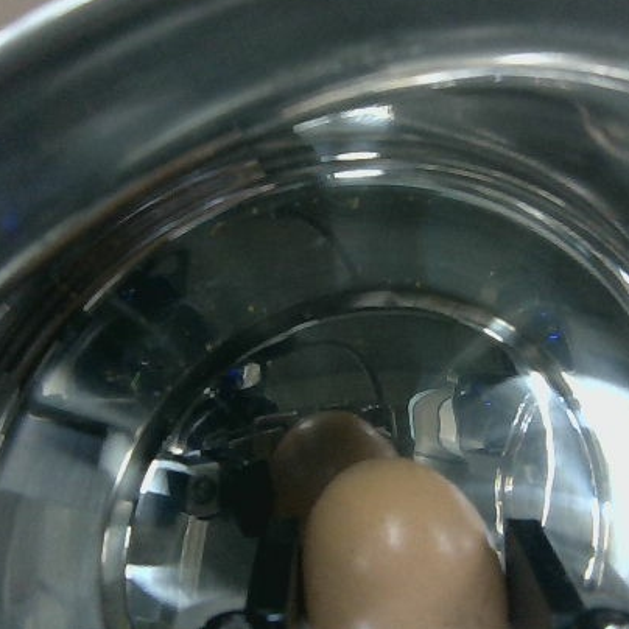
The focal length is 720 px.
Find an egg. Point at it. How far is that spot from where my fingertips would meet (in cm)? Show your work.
Where the fingertips would meet: pixel (400, 561), depth ~ 16.0 cm
Egg: pixel (405, 589), depth ~ 13.0 cm
Ahead = object depth - fingertip depth = 13.0 - 16.0 = -3.0 cm
Right of the fingertips ~ -0.1 cm
Down from the fingertips ~ -0.6 cm
Distance = sqrt(ahead**2 + right**2 + down**2) = sqrt((-3.0)**2 + (-0.1)**2 + (-0.6)**2) = 3.1 cm
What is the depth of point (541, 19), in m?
0.107
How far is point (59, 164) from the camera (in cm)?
9.6
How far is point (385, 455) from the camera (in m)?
0.162
